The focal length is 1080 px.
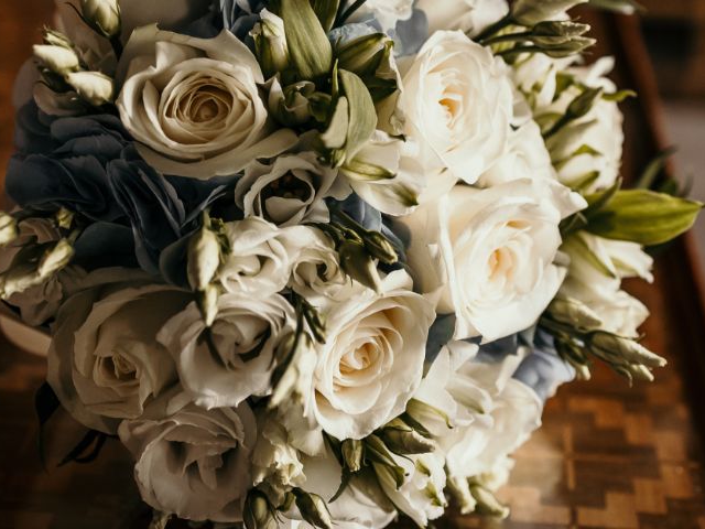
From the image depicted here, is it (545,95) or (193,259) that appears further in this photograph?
(545,95)

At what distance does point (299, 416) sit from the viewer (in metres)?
0.54

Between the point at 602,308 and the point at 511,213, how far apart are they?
0.13 meters

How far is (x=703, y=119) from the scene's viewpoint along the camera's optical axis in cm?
250

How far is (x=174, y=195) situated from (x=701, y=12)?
2.30 m

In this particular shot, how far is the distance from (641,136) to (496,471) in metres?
0.57

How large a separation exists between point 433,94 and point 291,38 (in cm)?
9

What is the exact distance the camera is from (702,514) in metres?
0.70

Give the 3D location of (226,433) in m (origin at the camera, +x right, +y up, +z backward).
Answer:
(-0.07, -0.09, -0.57)

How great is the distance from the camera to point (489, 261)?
60 centimetres

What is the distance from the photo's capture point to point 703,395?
81 cm

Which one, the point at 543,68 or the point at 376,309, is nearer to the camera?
the point at 376,309

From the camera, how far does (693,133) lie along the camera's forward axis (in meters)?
2.41

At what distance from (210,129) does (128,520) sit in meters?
0.27

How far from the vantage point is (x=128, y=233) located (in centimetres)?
55

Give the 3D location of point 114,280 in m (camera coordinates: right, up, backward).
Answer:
(-0.12, -0.01, -0.55)

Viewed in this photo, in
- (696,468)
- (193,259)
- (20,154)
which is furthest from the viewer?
(696,468)

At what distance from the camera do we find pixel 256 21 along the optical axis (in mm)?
544

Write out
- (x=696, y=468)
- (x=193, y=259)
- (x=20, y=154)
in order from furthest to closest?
(x=696, y=468)
(x=20, y=154)
(x=193, y=259)

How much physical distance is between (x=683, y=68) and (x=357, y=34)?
2.26m

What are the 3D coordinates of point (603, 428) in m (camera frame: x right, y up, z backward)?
(0.18, -0.12, -0.78)

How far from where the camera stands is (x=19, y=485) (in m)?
0.68

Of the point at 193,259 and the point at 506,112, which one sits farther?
the point at 506,112
